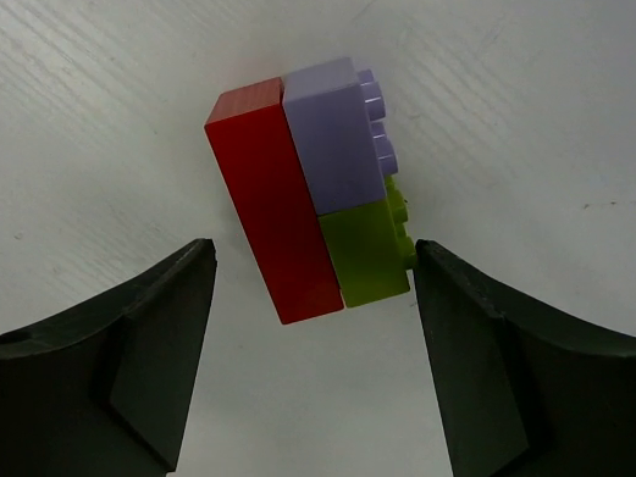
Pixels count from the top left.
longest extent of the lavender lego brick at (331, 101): 39 millimetres
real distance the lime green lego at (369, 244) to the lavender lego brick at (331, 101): 39 millimetres
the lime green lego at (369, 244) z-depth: 126 millimetres
